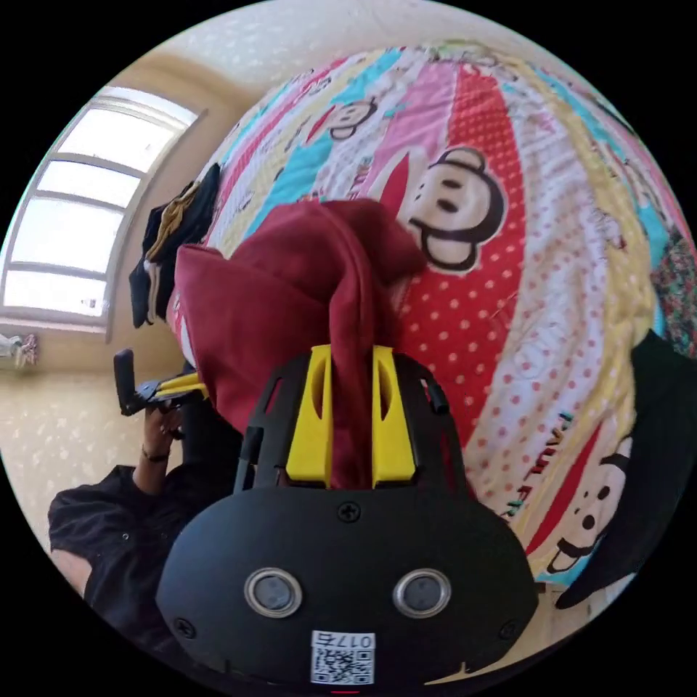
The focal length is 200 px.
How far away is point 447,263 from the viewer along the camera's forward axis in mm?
190

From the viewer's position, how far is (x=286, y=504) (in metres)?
0.045

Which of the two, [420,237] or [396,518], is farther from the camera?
[420,237]

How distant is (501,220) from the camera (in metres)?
0.162

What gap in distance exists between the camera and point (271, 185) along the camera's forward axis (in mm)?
357

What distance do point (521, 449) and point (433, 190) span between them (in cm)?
31.3

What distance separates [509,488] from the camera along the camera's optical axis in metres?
0.140

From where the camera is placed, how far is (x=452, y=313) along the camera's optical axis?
18.5cm

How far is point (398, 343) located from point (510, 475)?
181mm

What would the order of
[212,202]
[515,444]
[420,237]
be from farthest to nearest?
1. [212,202]
2. [420,237]
3. [515,444]

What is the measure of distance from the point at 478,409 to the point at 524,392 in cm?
4.9

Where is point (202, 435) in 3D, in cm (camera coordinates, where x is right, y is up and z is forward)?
(-39.1, -21.4, 43.6)

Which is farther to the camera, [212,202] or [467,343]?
[212,202]

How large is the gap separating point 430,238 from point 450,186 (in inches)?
3.64

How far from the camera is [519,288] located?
0.156 metres

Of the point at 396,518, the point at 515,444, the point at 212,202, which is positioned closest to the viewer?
the point at 396,518

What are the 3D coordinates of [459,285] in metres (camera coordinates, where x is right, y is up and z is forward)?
(0.113, 0.071, 0.183)

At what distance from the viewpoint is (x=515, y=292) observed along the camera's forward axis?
0.157 m

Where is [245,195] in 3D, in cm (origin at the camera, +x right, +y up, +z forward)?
(-28.2, 42.9, 40.6)

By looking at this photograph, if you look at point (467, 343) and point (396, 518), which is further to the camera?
point (467, 343)

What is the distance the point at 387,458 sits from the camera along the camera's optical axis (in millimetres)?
64

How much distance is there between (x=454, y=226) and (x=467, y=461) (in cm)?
25.2

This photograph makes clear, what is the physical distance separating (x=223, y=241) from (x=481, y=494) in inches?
26.89
